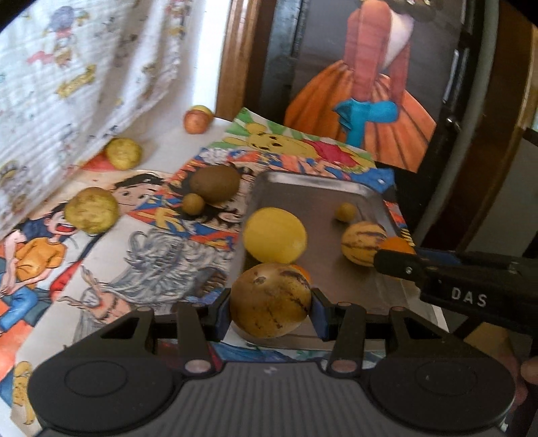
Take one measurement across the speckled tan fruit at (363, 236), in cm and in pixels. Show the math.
Real size ≈ 4.6 cm
Opposite edges: (352, 261), (371, 222)
Size in pixels = sqrt((371 - 352)^2 + (261 - 222)^2) = 43 px
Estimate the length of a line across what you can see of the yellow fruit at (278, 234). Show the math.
Real size ≈ 6.1 cm
Opposite edges: (242, 233), (306, 236)
Size in pixels = sqrt((306 - 242)^2 + (236 - 233)^2) = 64 px
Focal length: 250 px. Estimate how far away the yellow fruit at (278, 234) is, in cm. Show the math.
Distance = focal length * real size / size in pixels = 250 * 6.1 / 64 = 23.8 cm
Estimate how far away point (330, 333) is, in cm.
9.9
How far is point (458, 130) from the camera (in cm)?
73.7
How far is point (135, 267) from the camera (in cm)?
21.0
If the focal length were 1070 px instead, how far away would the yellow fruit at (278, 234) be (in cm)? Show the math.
Distance = focal length * real size / size in pixels = 1070 * 6.1 / 64 = 102.0 cm
